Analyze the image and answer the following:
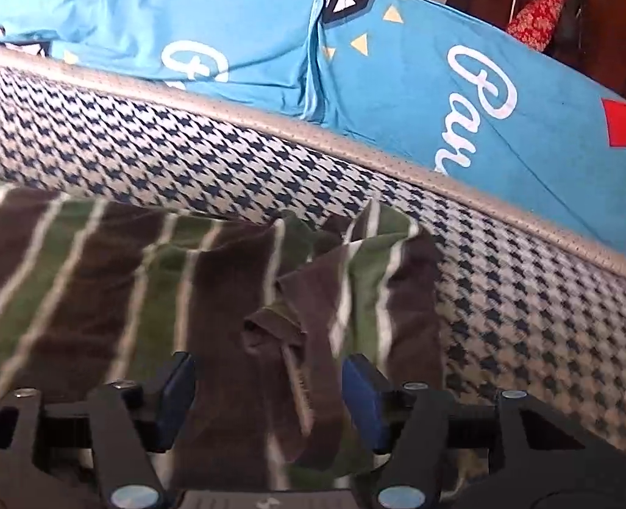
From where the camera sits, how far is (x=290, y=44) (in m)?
0.428

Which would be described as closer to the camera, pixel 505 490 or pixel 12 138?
pixel 505 490

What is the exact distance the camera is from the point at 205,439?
0.585 feet

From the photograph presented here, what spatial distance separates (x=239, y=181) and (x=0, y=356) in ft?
0.740

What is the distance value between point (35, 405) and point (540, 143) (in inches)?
18.86

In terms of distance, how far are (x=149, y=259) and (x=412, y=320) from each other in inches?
5.86

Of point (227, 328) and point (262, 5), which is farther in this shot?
point (262, 5)

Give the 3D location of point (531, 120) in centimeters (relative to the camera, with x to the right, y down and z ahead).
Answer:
(22.9, -13.7, 41.9)

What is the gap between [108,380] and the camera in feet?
0.608

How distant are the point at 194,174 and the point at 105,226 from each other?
0.102m

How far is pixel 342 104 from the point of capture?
43.9 centimetres

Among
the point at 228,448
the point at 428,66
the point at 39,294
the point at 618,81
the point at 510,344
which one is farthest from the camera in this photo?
the point at 618,81

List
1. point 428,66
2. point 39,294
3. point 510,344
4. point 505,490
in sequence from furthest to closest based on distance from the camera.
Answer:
point 428,66, point 510,344, point 39,294, point 505,490

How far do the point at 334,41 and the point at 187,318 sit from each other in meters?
0.329

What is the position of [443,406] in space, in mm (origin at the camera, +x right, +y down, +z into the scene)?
(27, 31, 87)

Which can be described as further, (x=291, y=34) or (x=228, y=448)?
(x=291, y=34)

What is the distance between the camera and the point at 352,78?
431 mm

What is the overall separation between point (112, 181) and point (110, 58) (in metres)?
0.228

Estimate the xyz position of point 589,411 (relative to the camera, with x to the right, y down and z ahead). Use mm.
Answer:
(191, 105, 256)

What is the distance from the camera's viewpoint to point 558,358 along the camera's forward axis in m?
0.288

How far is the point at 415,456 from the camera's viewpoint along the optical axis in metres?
0.069

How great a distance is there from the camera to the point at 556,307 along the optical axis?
0.332m

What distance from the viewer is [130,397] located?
86 millimetres
